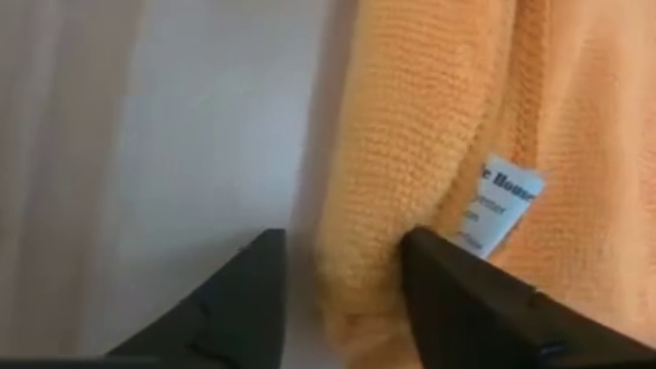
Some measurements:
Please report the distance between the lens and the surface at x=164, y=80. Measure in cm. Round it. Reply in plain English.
The surface at x=164, y=80 sits 10 cm from the camera.
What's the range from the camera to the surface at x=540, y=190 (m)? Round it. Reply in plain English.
Looking through the camera, the surface at x=540, y=190 is about 0.11 m away.
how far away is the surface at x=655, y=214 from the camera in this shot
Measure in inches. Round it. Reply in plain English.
The camera sees the surface at x=655, y=214 at a depth of 5 in.
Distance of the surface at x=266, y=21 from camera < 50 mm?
No.
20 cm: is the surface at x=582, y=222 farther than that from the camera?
No.
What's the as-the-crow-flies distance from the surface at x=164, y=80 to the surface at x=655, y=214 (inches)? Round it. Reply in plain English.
The distance from the surface at x=164, y=80 to the surface at x=655, y=214 is 4 in.
